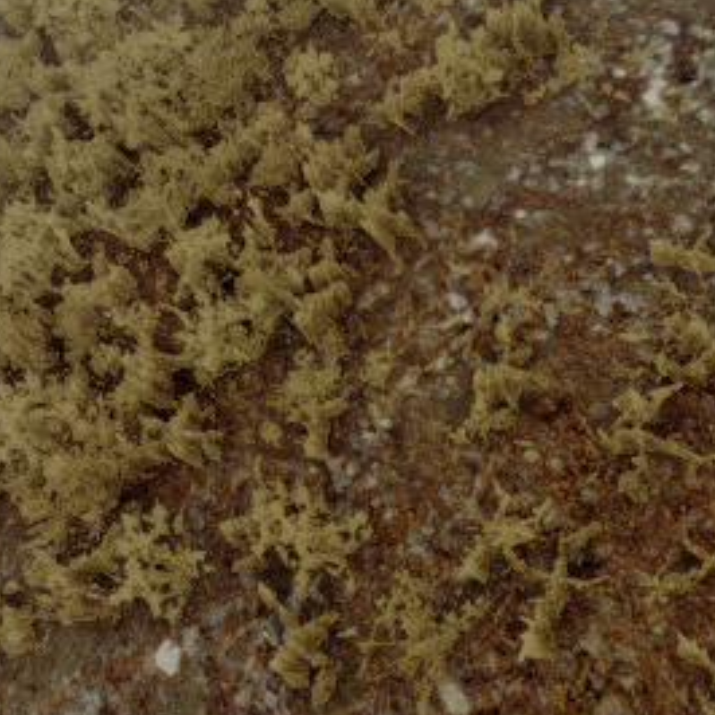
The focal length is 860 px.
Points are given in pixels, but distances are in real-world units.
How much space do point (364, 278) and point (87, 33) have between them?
317 centimetres

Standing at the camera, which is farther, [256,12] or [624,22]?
[256,12]

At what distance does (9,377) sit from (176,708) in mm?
2418

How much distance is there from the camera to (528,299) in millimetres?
4816

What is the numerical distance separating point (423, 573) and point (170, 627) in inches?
54.6

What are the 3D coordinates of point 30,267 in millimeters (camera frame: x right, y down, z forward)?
(-2288, -618, 5746)

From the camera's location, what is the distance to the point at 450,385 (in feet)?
15.7

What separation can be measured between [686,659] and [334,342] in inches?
80.6

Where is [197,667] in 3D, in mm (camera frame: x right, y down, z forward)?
(-856, 1540, 4712)

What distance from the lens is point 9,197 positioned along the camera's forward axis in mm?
6294

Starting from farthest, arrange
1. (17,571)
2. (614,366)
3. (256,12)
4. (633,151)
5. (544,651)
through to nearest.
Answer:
1. (256,12)
2. (17,571)
3. (633,151)
4. (614,366)
5. (544,651)

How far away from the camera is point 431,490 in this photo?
15.2 feet

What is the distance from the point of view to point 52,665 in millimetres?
4969

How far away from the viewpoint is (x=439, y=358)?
15.9ft

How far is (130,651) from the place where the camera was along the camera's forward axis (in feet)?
15.9

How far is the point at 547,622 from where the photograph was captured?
4.18 m

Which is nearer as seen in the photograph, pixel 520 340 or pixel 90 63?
pixel 520 340

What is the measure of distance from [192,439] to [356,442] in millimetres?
936

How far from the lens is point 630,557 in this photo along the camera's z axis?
429 centimetres

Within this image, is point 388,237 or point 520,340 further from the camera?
point 388,237

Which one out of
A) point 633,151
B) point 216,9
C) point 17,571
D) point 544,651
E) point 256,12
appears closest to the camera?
point 544,651

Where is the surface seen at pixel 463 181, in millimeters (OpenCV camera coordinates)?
(602, -1058, 5173)

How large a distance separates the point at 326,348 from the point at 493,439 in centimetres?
94
